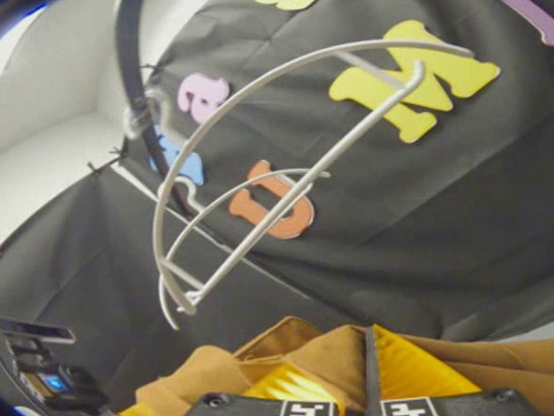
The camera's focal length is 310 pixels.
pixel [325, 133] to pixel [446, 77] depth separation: 31.6 centimetres
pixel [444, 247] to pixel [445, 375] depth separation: 91.9 centimetres
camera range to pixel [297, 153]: 108.7 centimetres
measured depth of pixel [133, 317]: 119.0 centimetres
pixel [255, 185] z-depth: 130.9 centimetres
